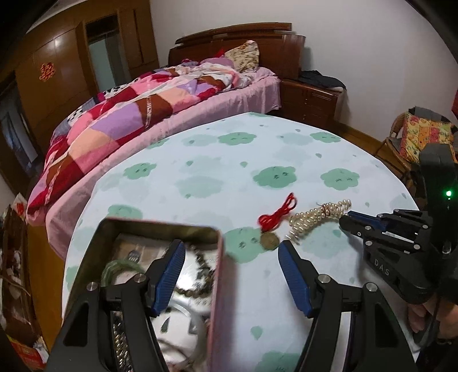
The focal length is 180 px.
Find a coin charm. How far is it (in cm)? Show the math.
Location: (269, 240)
Opposite edges: (270, 231), (270, 250)
Apparent size = 250 - 231 = 19 px
True size ≈ 2.1 cm
Distance = focal length × true size / apparent size = 180 × 2.1 / 19 = 19.9 cm
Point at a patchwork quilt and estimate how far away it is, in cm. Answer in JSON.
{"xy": [93, 133], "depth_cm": 58.3}
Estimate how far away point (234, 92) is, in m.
1.05
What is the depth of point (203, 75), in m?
1.08
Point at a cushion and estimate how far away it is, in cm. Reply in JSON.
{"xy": [244, 56], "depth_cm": 124.8}
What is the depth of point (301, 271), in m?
0.08
